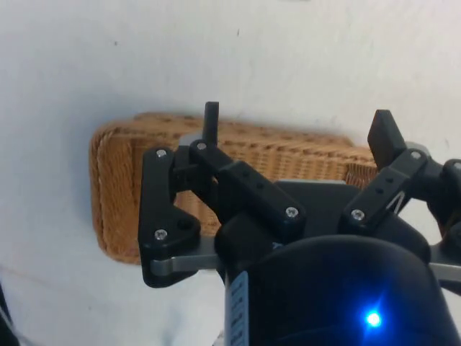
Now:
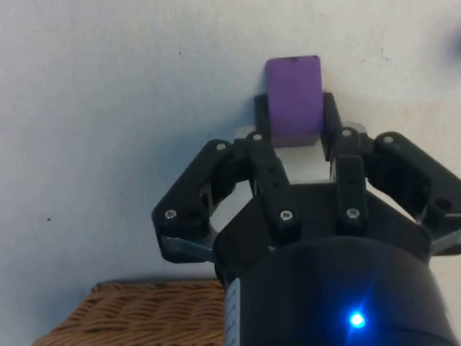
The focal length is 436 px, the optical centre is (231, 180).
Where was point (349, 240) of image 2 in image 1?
on the gripper
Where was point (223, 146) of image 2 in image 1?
moved
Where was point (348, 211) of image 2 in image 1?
moved
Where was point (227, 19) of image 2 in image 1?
out of view
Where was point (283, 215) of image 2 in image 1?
moved
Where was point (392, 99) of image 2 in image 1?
out of view
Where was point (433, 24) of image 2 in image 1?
out of view
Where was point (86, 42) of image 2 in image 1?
out of view
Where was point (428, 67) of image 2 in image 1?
out of view
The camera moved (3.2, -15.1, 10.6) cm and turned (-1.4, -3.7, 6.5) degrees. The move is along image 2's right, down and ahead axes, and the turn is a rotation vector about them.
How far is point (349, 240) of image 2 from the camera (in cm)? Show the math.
In image 1: it moves with the camera, so can't triangulate
Estimated depth ~ 12.0 cm
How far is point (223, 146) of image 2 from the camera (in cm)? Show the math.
In image 1: it moved, so can't triangulate
Estimated depth ~ 19.0 cm
